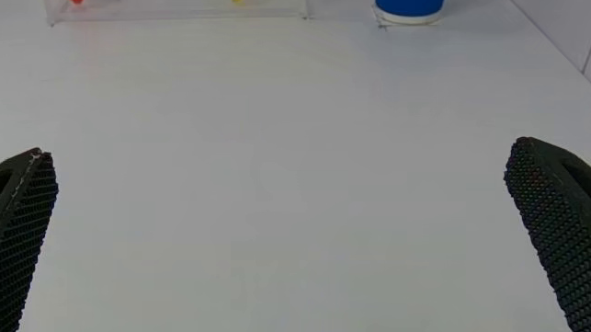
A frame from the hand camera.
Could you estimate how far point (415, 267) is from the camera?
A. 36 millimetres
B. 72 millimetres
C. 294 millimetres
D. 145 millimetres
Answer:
C. 294 millimetres
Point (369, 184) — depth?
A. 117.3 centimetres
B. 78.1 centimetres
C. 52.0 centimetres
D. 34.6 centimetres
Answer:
D. 34.6 centimetres
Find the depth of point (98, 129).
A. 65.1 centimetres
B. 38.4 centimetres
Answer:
B. 38.4 centimetres
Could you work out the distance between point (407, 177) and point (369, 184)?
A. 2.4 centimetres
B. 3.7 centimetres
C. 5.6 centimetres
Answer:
A. 2.4 centimetres
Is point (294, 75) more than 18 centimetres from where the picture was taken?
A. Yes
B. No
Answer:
A. Yes
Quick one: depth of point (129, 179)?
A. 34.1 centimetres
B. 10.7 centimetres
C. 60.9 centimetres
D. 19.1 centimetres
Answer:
A. 34.1 centimetres
